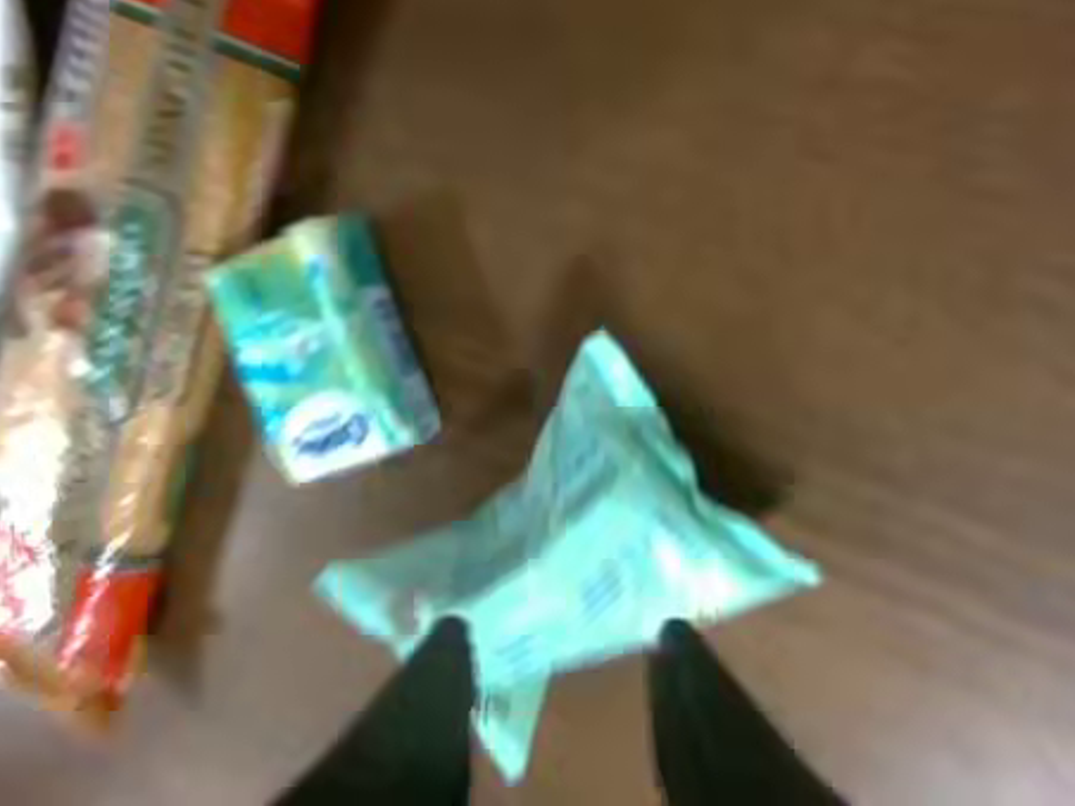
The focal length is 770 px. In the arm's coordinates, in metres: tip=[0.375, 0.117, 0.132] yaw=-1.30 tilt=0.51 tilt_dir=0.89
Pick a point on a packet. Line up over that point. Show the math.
Packet: pixel (579, 533)
Going straight down, the gripper lands at: (689, 506)
Error right in the picture ≈ -0.026 m
Error up in the picture ≈ -0.007 m
Picture right, in the arm's axes = (cos(yaw), sin(yaw)) = (cos(-1.30), sin(-1.30)) = (0.267, -0.964)
Picture up, in the arm's axes = (-sin(yaw), cos(yaw)) = (0.964, 0.267)
Move = error right × picture right + error up × picture up = -0.026 × (0.267, -0.964) + (-0.007) × (0.964, 0.267) = (-0.014, 0.023) m
Goal = tip + move = (0.375, 0.117) + (-0.014, 0.023) = (0.361, 0.140) m
Length of the move = √((-0.014)² + 0.023²) = 0.027 m
Lined up before moving (within 0.02 m)? 0.027 ≥ 0.02, so no
